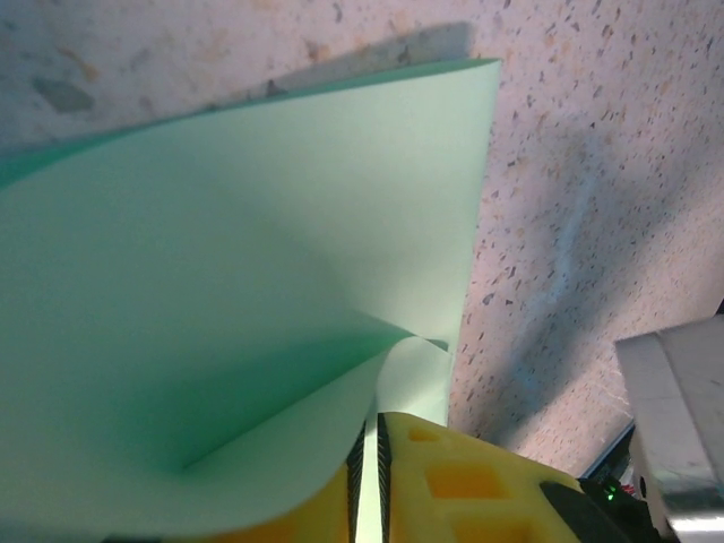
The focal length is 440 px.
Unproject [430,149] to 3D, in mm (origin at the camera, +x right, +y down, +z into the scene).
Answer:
(11, -19, 69)

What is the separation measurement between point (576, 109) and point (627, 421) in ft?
1.227

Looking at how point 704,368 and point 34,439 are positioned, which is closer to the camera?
point 34,439

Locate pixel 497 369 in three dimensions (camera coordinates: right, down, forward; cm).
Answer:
(4.1, 3.0, 13.2)

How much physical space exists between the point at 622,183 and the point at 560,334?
55mm

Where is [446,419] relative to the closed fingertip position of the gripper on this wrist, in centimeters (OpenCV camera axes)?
(2.2, 0.6, 2.7)

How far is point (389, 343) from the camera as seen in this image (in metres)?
0.086

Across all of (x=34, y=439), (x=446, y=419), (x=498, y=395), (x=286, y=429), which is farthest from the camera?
(x=498, y=395)

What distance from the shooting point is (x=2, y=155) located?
0.125ft

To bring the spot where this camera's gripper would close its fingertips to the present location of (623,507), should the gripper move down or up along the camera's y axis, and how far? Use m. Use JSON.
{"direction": "down", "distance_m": 0.036}

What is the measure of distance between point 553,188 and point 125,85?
9.6 cm

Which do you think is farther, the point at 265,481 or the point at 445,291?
the point at 445,291

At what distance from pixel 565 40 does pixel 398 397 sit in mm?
80

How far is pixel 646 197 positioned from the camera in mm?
158

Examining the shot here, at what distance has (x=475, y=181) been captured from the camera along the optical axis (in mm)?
81

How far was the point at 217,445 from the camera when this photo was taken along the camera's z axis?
67mm

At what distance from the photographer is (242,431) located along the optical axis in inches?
2.73

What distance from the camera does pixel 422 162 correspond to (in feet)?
0.227

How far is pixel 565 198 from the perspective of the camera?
11.4 cm

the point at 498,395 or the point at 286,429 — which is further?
the point at 498,395

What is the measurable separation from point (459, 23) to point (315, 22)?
0.085ft

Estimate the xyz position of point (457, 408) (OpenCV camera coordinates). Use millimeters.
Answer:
(27, 39, 125)

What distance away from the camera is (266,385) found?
2.70 inches

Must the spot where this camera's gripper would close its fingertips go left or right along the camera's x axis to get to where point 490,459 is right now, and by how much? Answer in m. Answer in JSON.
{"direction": "right", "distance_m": 0.019}

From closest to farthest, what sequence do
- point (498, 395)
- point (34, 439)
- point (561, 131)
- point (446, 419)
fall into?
point (34, 439)
point (561, 131)
point (446, 419)
point (498, 395)

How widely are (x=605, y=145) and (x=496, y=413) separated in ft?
0.296

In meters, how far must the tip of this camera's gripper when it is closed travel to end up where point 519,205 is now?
0.061
